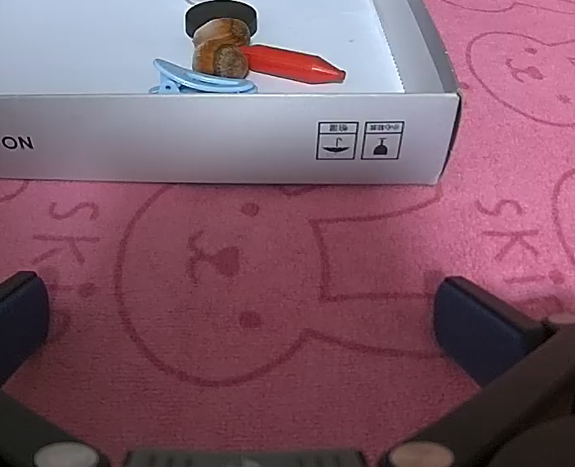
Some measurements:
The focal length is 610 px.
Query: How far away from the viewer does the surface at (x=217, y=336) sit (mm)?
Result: It's about 155 millimeters away.
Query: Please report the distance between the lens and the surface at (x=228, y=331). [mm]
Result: Around 156 millimeters.
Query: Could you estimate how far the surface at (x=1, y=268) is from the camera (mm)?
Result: That's 163 millimeters.
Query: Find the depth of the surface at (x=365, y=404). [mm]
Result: Estimated at 143 millimeters.
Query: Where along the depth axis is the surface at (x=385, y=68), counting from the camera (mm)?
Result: Maybe 245 millimeters.
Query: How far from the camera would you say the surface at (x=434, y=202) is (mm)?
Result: It's roughly 193 millimeters from the lens.
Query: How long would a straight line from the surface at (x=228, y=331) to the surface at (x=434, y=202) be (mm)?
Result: roughly 80 millimeters
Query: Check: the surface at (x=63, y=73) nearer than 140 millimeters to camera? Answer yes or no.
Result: No
